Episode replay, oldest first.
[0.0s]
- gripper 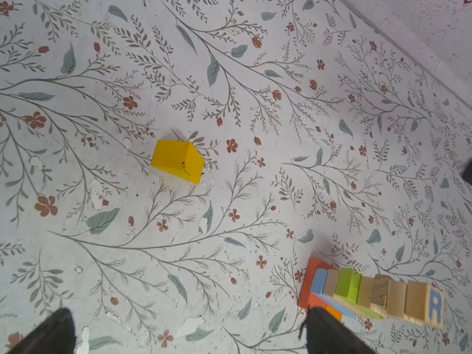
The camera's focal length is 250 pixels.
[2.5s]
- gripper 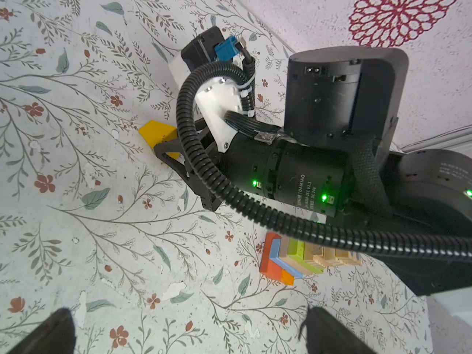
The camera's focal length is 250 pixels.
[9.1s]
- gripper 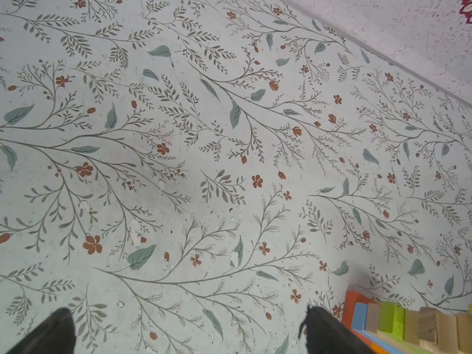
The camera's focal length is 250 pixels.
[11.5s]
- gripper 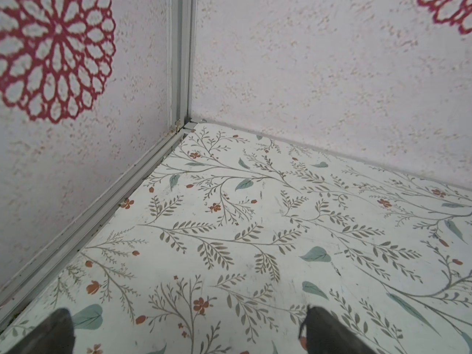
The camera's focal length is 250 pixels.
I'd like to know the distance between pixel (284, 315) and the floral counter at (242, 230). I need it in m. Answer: Best guess: 0.089 m.
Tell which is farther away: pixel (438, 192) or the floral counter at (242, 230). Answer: Pixel (438, 192) is farther.
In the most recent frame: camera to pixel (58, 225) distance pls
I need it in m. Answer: Roughly 0.280 m from the viewpoint.
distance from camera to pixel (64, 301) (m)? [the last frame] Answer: It's about 0.186 m away.
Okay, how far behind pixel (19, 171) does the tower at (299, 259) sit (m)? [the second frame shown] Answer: Just about 0.145 m.
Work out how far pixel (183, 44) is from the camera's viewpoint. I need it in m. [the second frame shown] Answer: Around 0.388 m.
